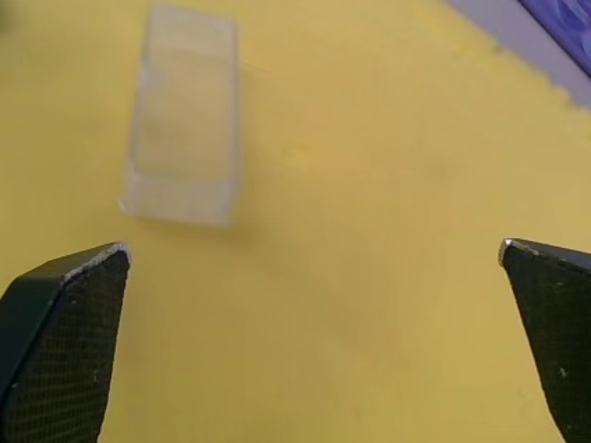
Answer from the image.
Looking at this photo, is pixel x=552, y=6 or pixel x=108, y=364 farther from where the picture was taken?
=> pixel x=552, y=6
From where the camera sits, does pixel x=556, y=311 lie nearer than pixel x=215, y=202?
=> yes
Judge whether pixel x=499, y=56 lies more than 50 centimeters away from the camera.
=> no
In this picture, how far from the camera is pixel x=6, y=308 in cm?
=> 6.7 centimeters
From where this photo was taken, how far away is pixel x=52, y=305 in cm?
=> 6.8 centimeters
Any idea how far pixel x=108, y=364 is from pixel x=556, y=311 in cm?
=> 7.2 centimeters
